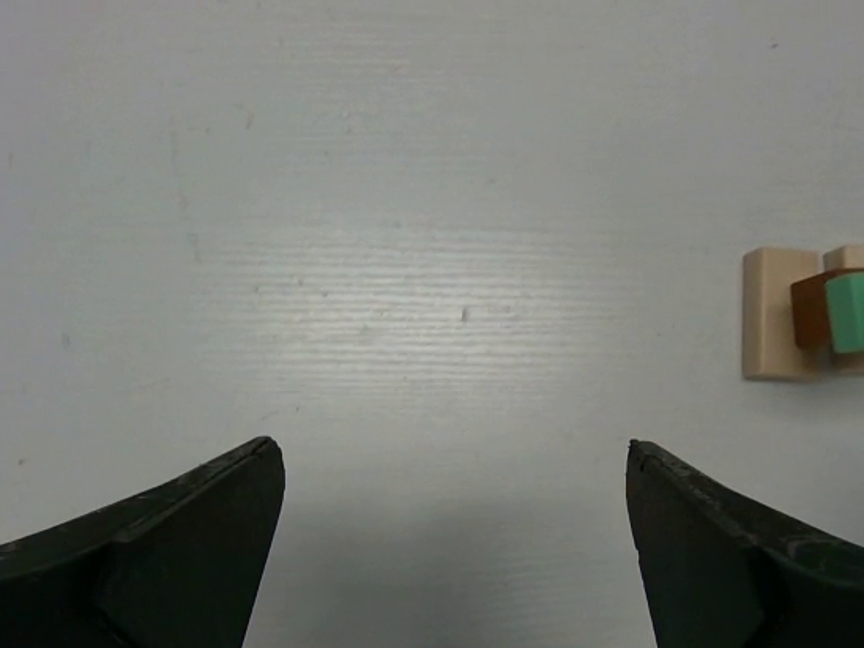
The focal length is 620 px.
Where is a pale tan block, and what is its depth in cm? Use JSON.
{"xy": [771, 355], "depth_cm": 28.1}
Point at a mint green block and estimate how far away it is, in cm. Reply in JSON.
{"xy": [855, 295], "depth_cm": 23.9}
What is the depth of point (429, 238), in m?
0.277
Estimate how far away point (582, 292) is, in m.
0.285
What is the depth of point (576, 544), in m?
0.277
